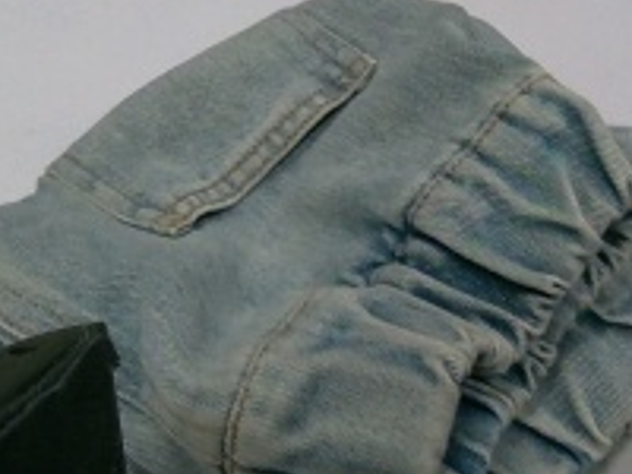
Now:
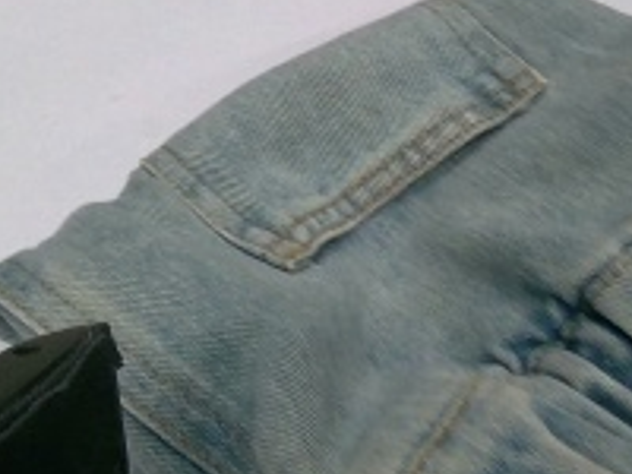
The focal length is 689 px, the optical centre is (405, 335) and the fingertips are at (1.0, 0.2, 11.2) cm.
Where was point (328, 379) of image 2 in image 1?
[202, 307]
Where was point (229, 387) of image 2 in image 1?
[121, 322]
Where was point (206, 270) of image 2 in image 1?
[98, 237]
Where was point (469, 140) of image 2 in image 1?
[320, 119]
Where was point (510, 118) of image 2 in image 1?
[351, 96]
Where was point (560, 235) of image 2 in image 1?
[388, 177]
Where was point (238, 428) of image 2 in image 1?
[131, 352]
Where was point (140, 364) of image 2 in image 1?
[48, 314]
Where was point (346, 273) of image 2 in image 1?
[224, 236]
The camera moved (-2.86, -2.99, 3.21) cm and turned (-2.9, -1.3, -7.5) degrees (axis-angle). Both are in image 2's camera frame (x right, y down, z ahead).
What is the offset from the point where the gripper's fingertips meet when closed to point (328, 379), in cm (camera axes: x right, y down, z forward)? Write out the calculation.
In image 1: (202, 307)
Lens distortion: small
Corrected for the turn = (202, 307) rotated by (2.9, 1.3, 7.5) degrees = (226, 247)
Shift in y = 247 - 379 = -132 px
Pixels from centre = 247 - 335 = -88 px
Depth = (focal length * move down - pixels from centre * move ahead) / shift = (689 * (-2.99) - (-88) * 3.21) / (-132) = (-2060.11 - (-282.48)) / (-132) = -1777.63 / (-132) = 13.5 cm
Right of the camera = (x - centre x) * depth / focal length = (328 - 405) * 13.5 / 689 = -1.5 cm
Down from the camera = (y - centre y) * depth / focal length = (379 - 335) * 13.5 / 689 = 0.9 cm
Offset = (right, down, depth) - fingertips = (-1.5, 0.9, 13.5) - (1.0, 0.2, 11.2) = (-2.5, 0.7, 2.3) cm
Between the fingers? no
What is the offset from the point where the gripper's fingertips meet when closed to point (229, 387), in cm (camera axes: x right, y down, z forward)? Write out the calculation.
In image 1: (121, 322)
Lens distortion: small
Corrected for the turn = (121, 322) rotated by (2.9, 1.3, 7.5) degrees = (144, 252)
Shift in y = 252 - 387 = -135 px
Pixels from centre = 252 - 335 = -83 px
Depth = (focal length * move down - pixels from centre * move ahead) / shift = (689 * (-2.99) - (-83) * 3.21) / (-135) = (-2060.11 - (-266.43)) / (-135) = -1793.68 / (-135) = 13.3 cm
Right of the camera = (x - centre x) * depth / focal length = (229 - 405) * 13.3 / 689 = -3.4 cm
Down from the camera = (y - centre y) * depth / focal length = (387 - 335) * 13.3 / 689 = 1.0 cm
Offset = (right, down, depth) - fingertips = (-3.4, 1.0, 13.3) - (1.0, 0.2, 11.2) = (-4.4, 0.8, 2.1) cm
Between the fingers? no
